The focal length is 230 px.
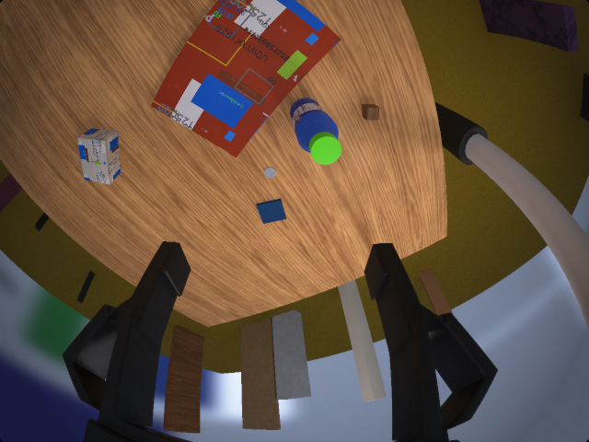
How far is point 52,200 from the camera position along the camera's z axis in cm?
33.8

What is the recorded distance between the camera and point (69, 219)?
385mm

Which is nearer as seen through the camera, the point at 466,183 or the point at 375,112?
the point at 375,112

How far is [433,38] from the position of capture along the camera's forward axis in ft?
2.43

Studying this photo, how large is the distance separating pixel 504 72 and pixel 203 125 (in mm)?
1786

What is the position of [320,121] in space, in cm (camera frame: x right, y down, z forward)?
(2.7, -10.4, 22.1)

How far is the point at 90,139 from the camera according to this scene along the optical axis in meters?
0.24

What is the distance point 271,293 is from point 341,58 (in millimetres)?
597

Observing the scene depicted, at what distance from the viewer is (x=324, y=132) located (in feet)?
0.68

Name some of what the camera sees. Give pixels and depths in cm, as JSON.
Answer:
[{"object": "block", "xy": [370, 111], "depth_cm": 30.1}, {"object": "box", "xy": [99, 155], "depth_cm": 26.5}, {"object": "bottle", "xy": [316, 131], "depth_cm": 21.5}, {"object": "book", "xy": [241, 67], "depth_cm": 24.9}, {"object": "coin", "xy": [270, 172], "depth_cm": 38.0}, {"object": "tile", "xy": [271, 211], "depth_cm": 43.1}]

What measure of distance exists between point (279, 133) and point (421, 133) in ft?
0.83

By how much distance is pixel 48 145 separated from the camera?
0.834 ft

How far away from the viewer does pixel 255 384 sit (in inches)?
75.91

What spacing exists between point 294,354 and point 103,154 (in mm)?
2243

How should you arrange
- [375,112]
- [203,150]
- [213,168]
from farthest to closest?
[213,168] → [203,150] → [375,112]

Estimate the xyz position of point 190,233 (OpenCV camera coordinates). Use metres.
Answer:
(-0.225, 0.027, 0.456)

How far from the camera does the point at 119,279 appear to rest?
5.880ft

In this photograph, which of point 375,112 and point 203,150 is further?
point 203,150
